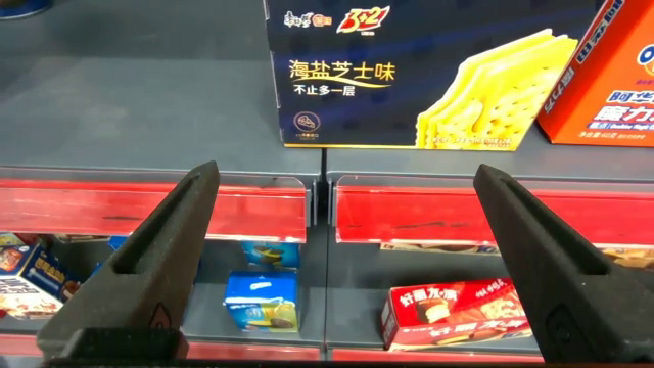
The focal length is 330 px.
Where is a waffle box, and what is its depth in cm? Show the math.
Pixel: (416, 75)
Opposite edges: (275, 75), (559, 75)
Span in the image = 559 - 275 = 284 px
Physical span ≈ 15.6 cm
Depth = focal length * physical span / span in the image = 330 * 15.6 / 284 = 18.1 cm
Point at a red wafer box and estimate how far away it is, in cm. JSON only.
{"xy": [439, 315], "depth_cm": 43.4}
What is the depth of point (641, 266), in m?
0.557
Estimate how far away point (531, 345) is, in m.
0.495
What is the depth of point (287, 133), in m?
0.219
